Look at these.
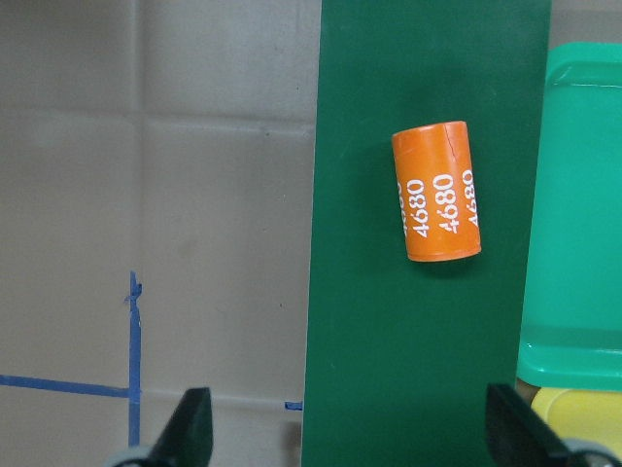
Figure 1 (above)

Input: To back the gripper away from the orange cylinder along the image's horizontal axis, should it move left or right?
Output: left
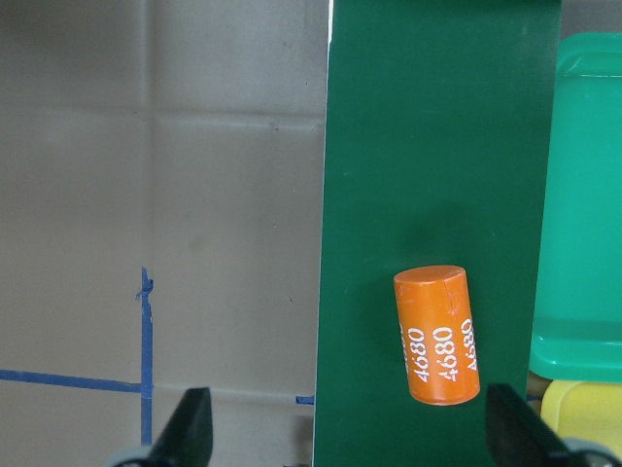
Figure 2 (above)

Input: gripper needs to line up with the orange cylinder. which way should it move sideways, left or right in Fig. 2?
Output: right
